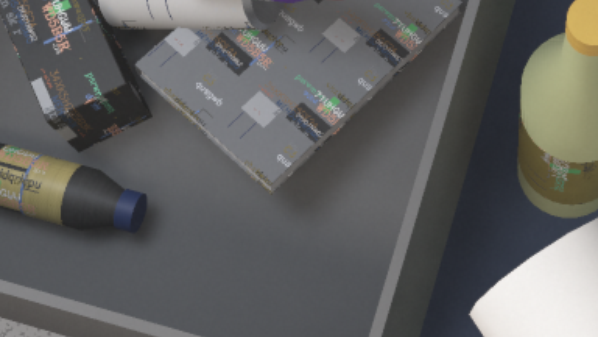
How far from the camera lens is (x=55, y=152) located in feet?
3.526

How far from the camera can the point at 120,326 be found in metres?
0.810

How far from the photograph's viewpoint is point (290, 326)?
1014 mm

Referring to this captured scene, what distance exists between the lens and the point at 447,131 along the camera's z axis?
0.842m

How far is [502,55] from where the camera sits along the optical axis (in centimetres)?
104.9

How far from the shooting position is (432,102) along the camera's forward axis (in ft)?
3.426

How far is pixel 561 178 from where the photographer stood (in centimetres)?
90.9

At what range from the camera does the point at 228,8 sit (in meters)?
0.984

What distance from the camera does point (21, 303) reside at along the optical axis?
859mm
